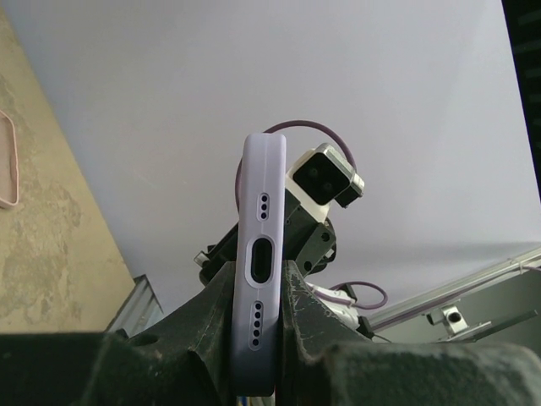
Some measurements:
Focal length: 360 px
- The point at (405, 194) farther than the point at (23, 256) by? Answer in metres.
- 0.337 meters
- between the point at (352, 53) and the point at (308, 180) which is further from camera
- The point at (352, 53)
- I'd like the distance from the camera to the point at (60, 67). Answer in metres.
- 0.701 meters
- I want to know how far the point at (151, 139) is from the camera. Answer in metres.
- 0.741 meters
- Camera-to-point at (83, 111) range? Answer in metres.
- 0.720 meters
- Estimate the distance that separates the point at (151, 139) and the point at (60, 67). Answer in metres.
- 0.212 meters
